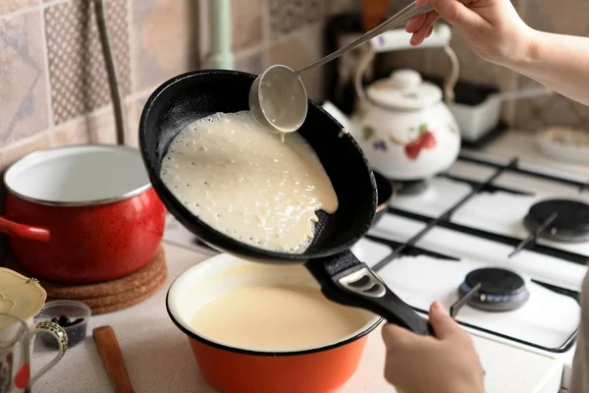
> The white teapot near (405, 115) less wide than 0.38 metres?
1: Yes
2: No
1: Yes
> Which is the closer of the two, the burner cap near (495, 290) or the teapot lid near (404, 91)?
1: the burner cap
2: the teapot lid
1: the burner cap
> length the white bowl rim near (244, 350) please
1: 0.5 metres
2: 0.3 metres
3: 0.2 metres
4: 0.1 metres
3: 0.2 metres
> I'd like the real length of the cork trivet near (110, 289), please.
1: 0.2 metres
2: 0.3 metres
1: 0.2 metres
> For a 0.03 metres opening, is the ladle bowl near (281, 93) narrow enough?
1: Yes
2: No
2: No
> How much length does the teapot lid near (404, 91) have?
0.1 metres
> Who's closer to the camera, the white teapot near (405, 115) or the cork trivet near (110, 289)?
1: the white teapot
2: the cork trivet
2: the cork trivet
